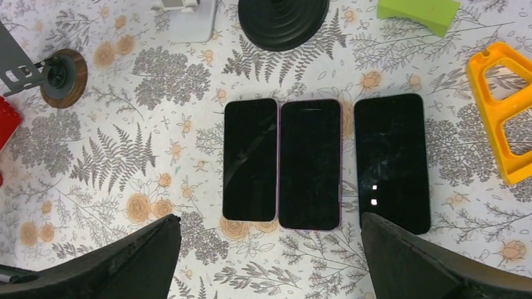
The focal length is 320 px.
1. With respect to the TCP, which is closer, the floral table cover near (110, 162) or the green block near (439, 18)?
green block
